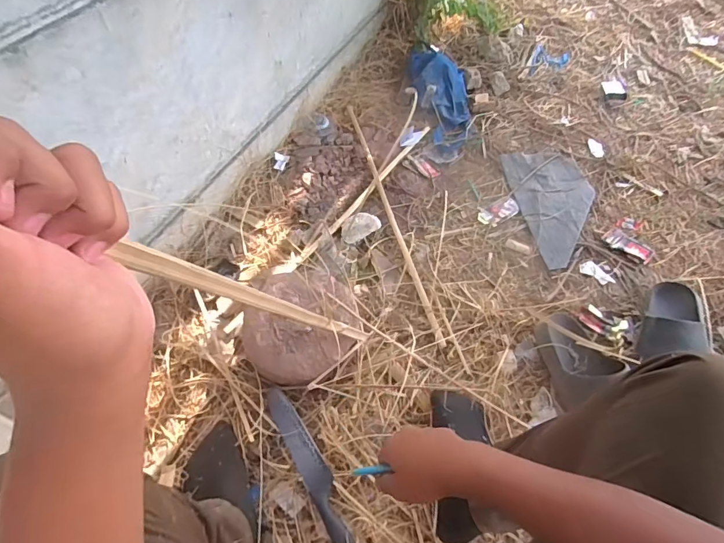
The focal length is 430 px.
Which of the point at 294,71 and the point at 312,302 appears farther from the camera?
the point at 294,71

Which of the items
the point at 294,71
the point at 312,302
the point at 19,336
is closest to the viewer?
the point at 19,336

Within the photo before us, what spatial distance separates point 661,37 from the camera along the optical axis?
1.412 meters

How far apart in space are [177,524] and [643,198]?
45.09 inches

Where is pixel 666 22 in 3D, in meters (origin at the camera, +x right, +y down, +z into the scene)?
(1.081, -0.884, 1.461)

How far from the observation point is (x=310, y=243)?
995 mm

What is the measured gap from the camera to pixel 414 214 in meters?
1.062

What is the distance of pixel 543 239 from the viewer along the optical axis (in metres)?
0.989

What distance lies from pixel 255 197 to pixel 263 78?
0.907 feet

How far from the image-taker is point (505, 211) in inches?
41.96

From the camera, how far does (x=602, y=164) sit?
43.84 inches

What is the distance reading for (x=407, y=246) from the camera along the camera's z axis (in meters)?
1.014

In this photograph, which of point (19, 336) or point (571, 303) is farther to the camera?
point (571, 303)

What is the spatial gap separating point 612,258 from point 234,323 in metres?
0.830

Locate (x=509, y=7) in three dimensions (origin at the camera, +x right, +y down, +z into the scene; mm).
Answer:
(546, -980, 1548)

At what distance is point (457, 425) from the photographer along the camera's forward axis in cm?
73.9

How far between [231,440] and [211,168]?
1.853ft

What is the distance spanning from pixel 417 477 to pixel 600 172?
98.4cm

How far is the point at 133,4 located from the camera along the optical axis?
0.653 m

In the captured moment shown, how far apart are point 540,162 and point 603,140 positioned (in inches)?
8.06

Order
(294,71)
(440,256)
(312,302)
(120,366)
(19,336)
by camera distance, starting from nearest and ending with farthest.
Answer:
1. (19,336)
2. (120,366)
3. (312,302)
4. (440,256)
5. (294,71)

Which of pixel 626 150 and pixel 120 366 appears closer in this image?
pixel 120 366

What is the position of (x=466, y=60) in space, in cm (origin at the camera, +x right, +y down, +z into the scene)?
(34.5, -69.7, 139.2)
